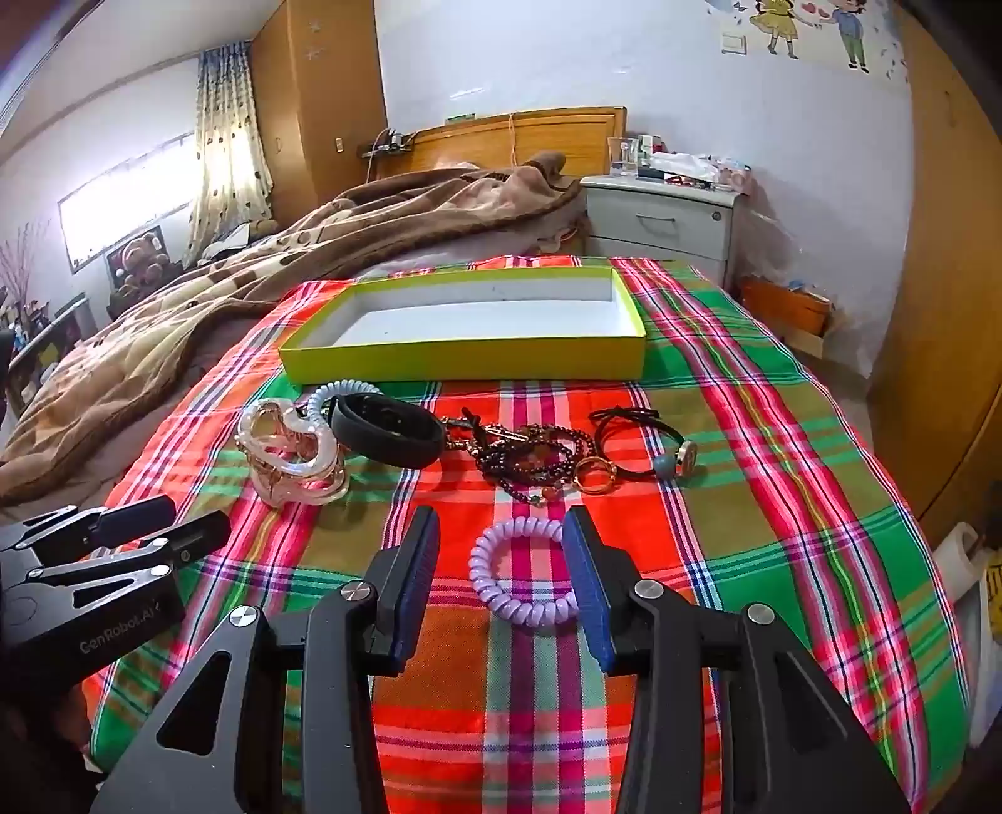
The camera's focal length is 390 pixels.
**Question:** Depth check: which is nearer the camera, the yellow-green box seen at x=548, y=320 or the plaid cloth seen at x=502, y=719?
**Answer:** plaid cloth

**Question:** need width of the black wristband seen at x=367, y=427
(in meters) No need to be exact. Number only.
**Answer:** 0.06

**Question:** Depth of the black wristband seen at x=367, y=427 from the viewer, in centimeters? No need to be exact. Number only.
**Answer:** 18

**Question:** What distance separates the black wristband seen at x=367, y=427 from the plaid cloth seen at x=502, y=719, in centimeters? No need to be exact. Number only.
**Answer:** 14

